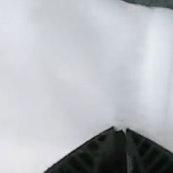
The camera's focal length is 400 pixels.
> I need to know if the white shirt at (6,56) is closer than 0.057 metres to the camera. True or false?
False
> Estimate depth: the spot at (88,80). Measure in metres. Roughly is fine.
About 0.13 metres
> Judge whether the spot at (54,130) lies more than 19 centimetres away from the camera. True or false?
False
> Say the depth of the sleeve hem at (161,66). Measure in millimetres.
About 126 millimetres
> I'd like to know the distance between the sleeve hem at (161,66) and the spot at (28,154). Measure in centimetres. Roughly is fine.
About 5 centimetres
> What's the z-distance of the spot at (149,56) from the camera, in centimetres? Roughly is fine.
About 13 centimetres
